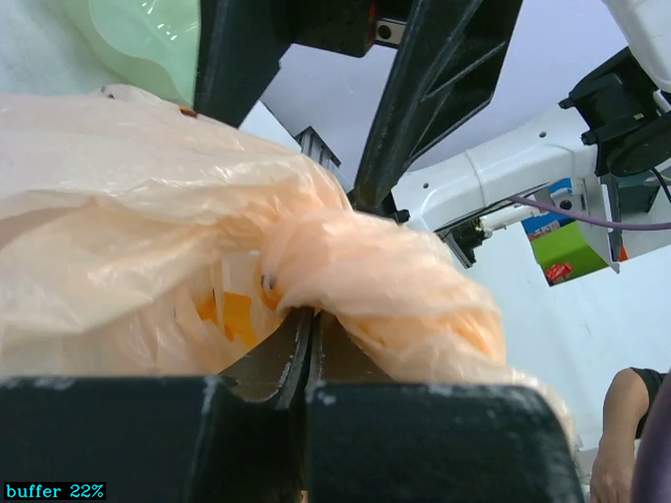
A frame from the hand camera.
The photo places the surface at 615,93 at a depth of thirty-six centimetres.
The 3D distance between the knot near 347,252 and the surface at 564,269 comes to two hundred sixty-four centimetres.
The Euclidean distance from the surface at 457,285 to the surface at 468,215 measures thirty-five centimetres.
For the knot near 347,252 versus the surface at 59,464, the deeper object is the knot near 347,252.
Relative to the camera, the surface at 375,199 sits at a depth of fourteen centimetres.
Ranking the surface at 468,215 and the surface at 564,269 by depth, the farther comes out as the surface at 564,269.
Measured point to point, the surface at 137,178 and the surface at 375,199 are seven centimetres apart.
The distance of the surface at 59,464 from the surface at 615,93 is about forty-six centimetres.
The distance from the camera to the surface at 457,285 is eleven centimetres.
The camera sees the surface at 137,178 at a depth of eleven centimetres.
